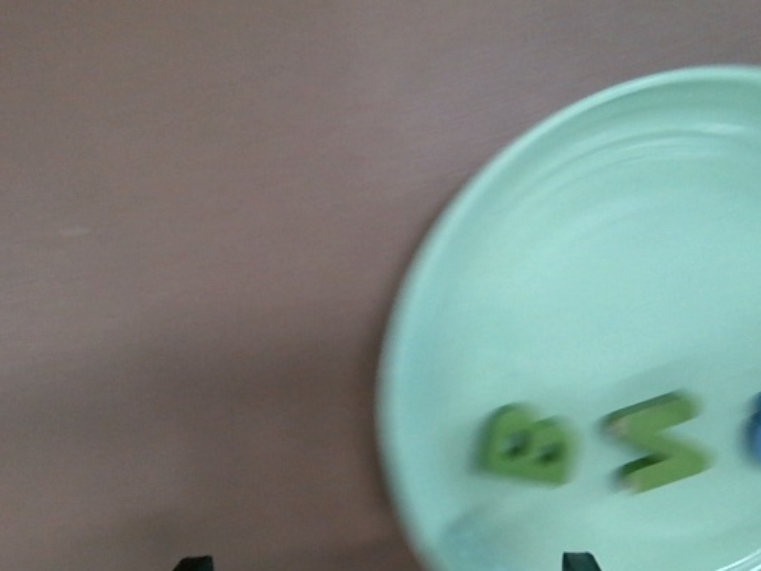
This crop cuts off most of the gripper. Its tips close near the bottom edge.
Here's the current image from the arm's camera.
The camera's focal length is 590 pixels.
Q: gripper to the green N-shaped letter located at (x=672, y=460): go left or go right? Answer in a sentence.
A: In the photo, the green N-shaped letter located at (x=672, y=460) is found to the right of the gripper.
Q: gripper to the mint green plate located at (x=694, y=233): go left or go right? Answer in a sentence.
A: In the photo, the mint green plate located at (x=694, y=233) is found to the right of the gripper.
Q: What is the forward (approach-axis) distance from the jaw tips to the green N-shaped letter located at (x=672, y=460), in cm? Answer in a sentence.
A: Along the gripper's pointing direction, the green N-shaped letter located at (x=672, y=460) lies ahead of the fingertips by 4.2 centimeters.
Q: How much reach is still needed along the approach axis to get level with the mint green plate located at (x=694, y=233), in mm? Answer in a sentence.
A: The fingertips would draw even with the mint green plate located at (x=694, y=233) after a forward move of 43 millimeters.
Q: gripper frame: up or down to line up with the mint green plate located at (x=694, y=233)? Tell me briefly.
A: You'd move up.
